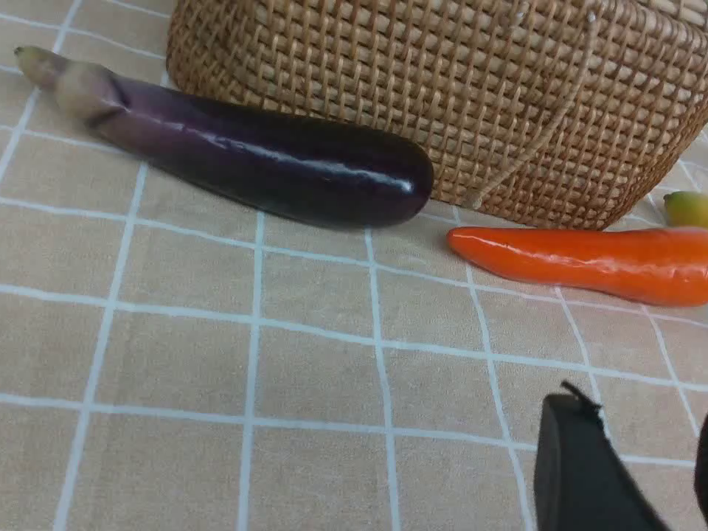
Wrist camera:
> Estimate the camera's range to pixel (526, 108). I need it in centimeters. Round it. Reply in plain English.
Pixel (526, 108) sits 29 cm from the camera.
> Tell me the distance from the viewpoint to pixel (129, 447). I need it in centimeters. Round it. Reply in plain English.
The camera is separated from pixel (129, 447) by 20 cm.
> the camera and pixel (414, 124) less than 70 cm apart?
Yes.
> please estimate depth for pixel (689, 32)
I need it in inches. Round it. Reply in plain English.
The camera is separated from pixel (689, 32) by 11 in.
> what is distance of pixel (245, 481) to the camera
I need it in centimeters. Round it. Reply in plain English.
From where the picture was taken, pixel (245, 481) is about 20 cm away.
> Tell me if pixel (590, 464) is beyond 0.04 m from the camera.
Yes.
